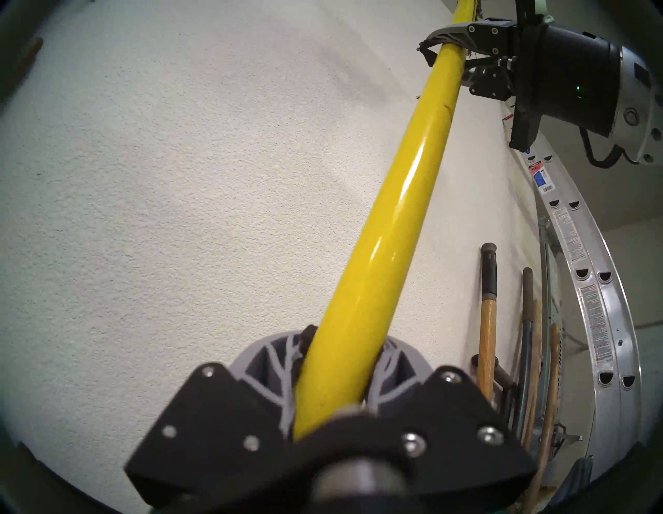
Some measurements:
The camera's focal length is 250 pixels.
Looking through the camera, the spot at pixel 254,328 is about 28.8 centimetres away.
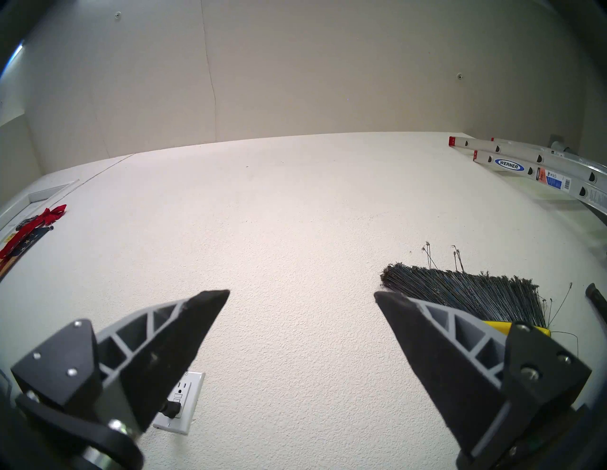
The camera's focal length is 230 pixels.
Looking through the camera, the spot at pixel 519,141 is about 177.2 centimetres away.
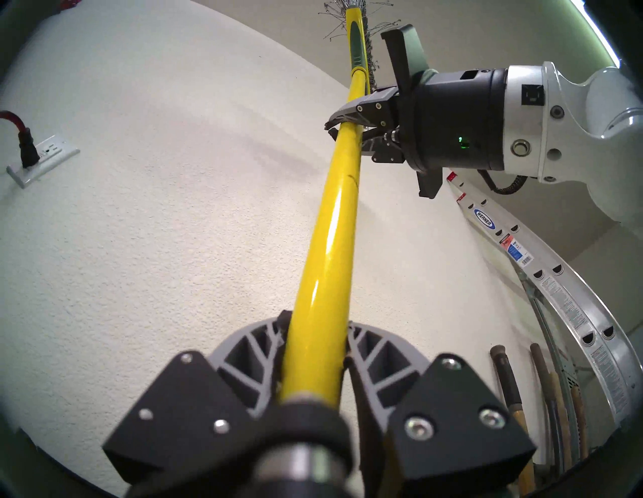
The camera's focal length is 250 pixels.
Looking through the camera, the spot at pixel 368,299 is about 45.9 centimetres away.
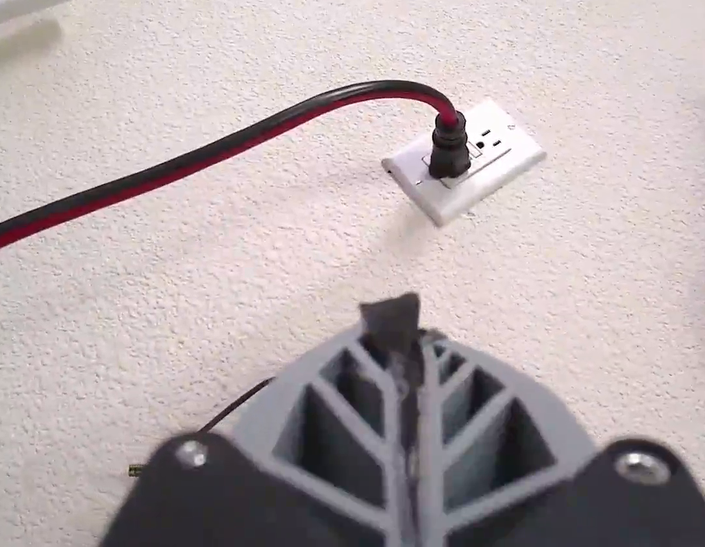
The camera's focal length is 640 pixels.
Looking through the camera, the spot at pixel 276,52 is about 50.0 centimetres away.
